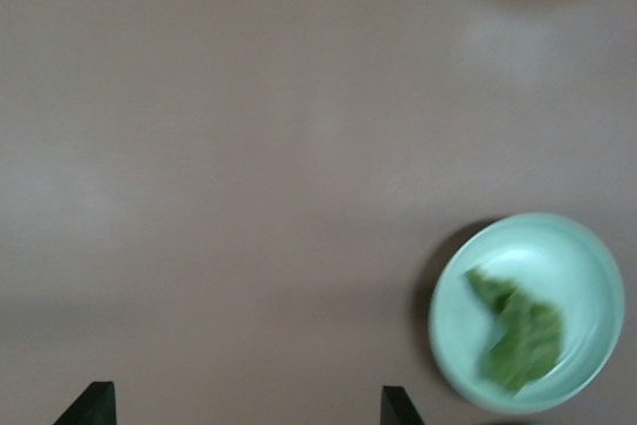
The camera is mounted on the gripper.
In reality, the plate at (549, 254) is 21 centimetres wide.
